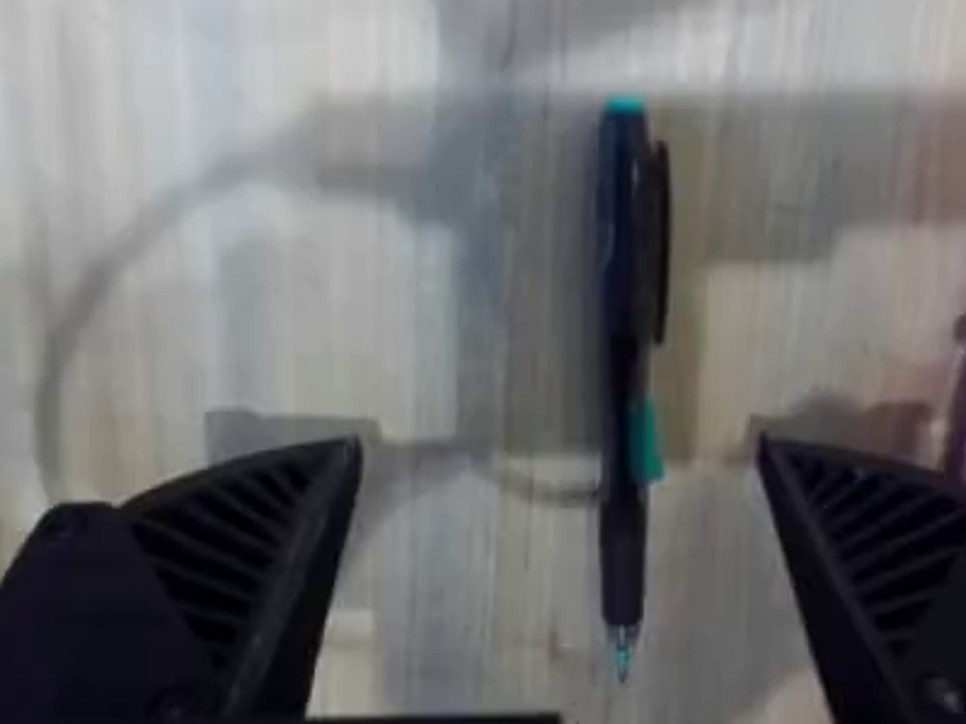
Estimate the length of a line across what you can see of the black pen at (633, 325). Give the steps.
True size ~ 14.0 cm
Edges: (633, 102), (633, 652)
Size in the image = 652 - 102 = 550 px
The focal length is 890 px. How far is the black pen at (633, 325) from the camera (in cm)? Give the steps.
Depth = focal length * true size / size in the image = 890 * 14.0 / 550 = 22.7 cm
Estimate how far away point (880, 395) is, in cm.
21.7
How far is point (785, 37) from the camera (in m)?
0.196
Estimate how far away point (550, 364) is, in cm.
21.7
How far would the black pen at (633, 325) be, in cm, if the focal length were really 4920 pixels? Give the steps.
Depth = focal length * true size / size in the image = 4920 * 14.0 / 550 = 125.2 cm
